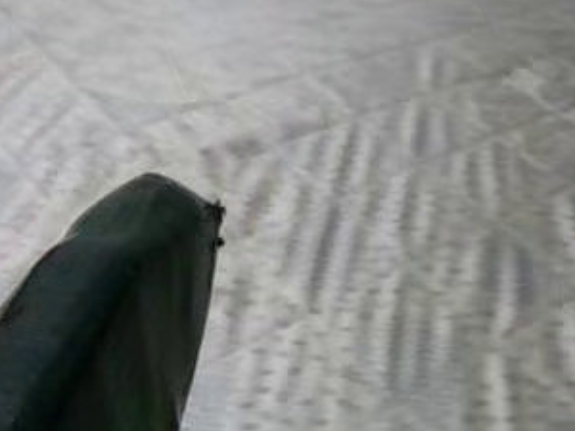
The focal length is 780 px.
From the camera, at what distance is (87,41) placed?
33.93 inches

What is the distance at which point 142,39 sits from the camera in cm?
86.7

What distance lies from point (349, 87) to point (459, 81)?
11.7cm

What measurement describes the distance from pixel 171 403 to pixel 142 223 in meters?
0.021

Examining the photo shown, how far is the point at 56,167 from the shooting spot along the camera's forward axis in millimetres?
695

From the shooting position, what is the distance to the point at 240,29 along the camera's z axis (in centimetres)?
88.4

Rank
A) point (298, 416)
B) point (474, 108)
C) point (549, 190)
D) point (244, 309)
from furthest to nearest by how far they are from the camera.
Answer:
1. point (474, 108)
2. point (549, 190)
3. point (244, 309)
4. point (298, 416)

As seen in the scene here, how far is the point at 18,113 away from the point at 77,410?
73.4 centimetres

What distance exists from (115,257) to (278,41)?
0.813 m

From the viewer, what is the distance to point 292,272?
23.38 inches

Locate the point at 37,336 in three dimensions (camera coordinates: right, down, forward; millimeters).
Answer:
(-20, 10, 68)

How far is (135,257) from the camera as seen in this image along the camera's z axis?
0.078 m

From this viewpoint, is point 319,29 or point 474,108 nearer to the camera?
point 474,108

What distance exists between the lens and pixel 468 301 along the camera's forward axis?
22.37 inches

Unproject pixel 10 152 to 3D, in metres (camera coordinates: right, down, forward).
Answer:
(-0.232, -0.055, 0.712)

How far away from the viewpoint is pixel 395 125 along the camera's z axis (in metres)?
0.742

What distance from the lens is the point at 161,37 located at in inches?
34.28

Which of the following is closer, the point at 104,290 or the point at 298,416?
the point at 104,290

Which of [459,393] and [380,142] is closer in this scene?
[459,393]

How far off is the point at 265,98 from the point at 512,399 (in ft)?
1.304

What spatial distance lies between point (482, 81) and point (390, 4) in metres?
0.191

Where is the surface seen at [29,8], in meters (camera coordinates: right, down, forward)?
(-0.281, -0.230, 0.918)

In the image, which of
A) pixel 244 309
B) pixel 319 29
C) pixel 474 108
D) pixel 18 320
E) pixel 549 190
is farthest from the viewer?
pixel 319 29
